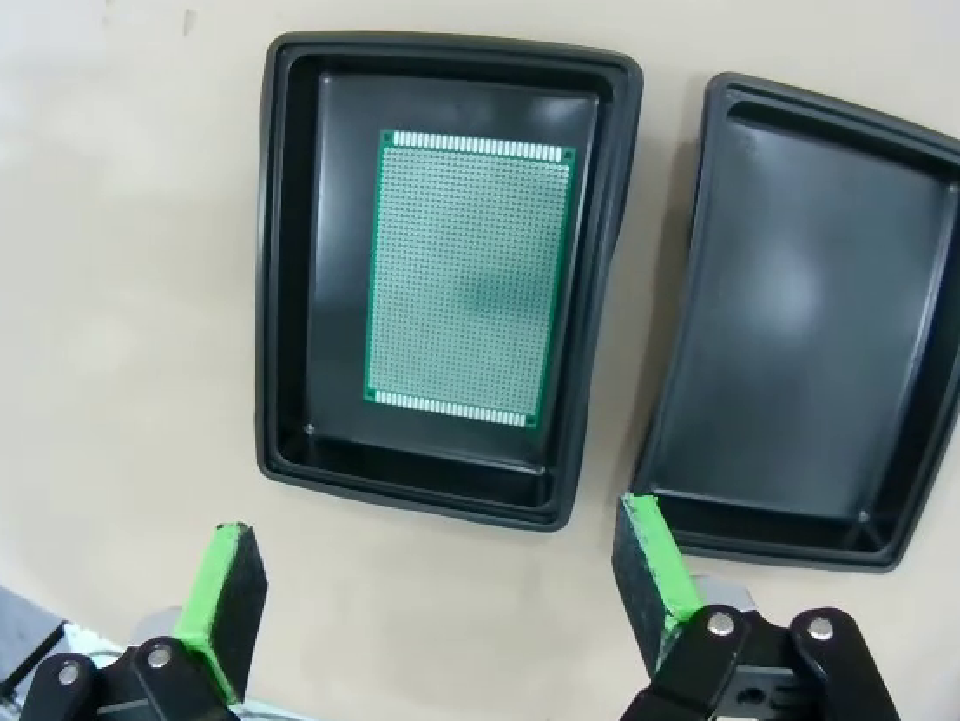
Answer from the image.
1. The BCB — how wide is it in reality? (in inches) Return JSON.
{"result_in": 3.1}
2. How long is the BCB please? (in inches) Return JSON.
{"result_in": 4.7}
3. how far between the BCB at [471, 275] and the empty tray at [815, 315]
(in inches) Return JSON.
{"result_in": 5.8}
